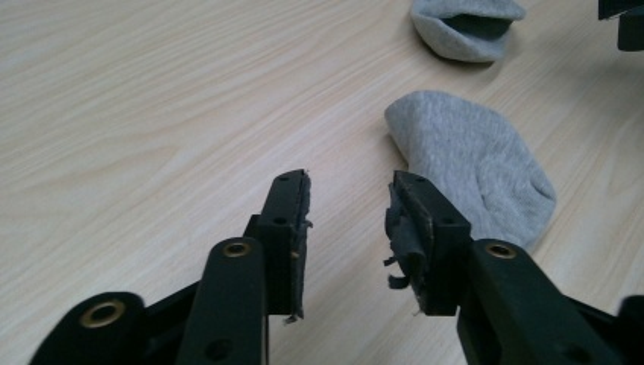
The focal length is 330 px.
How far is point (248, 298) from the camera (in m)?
0.056
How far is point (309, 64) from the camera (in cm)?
22.1
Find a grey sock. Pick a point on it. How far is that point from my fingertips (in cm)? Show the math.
Where the fingertips would meet: at (350, 204), depth ≈ 11.4 cm
Grey sock: at (462, 146), depth ≈ 15.6 cm
Ahead = object depth - fingertip depth = 15.6 - 11.4 = 4.2 cm
Right of the fingertips ≈ 5.7 cm
Down from the fingertips ≈ -2.5 cm
Total distance = √(ahead² + right² + down²) = √(4.2² + 5.7² + (-2.5)²) = 7.5 cm
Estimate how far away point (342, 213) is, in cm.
15.9
